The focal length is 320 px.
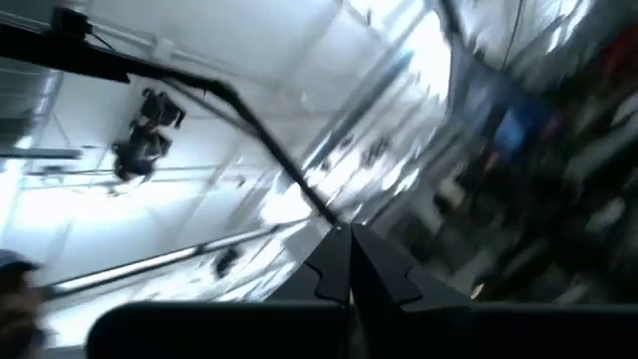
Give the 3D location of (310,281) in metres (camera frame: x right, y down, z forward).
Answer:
(-0.002, 0.021, 0.066)

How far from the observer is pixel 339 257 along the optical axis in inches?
3.09

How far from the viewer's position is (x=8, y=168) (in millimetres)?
1121

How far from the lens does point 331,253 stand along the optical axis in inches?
3.16

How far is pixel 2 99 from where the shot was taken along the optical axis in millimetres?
956

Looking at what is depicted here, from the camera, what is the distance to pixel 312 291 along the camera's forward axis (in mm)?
62

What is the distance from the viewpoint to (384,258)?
0.08 metres

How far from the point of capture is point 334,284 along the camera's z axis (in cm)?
6.5

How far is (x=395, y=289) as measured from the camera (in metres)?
0.06

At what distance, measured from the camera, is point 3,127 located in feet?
3.26
